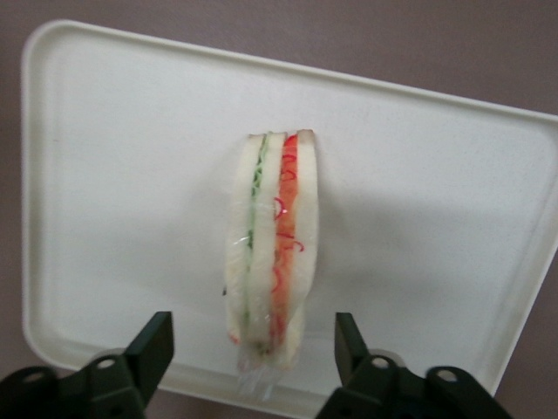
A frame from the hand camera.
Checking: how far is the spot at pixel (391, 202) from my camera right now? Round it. The camera is 24 cm from the spot at pixel (391, 202).
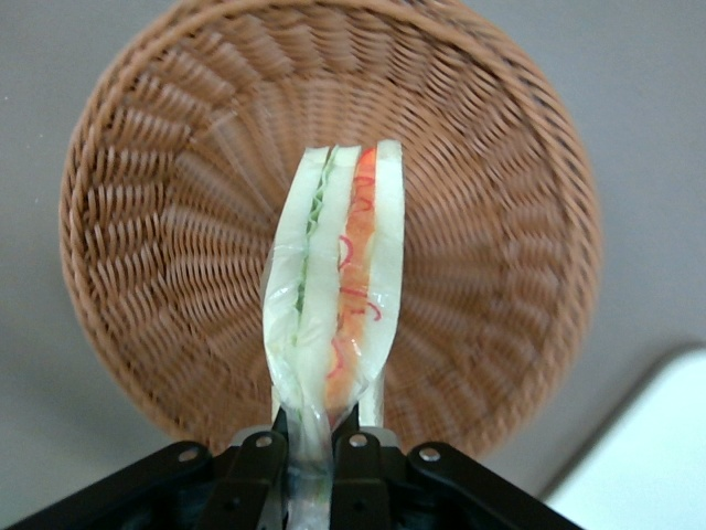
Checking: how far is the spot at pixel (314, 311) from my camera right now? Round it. The camera is 14 cm from the spot at pixel (314, 311).
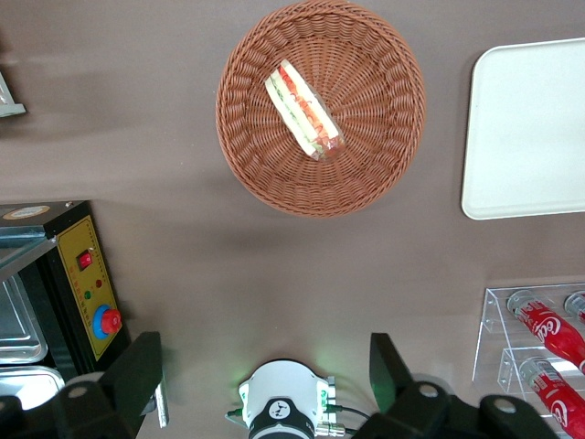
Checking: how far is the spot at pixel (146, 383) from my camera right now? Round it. The camera is 13 cm from the spot at pixel (146, 383).
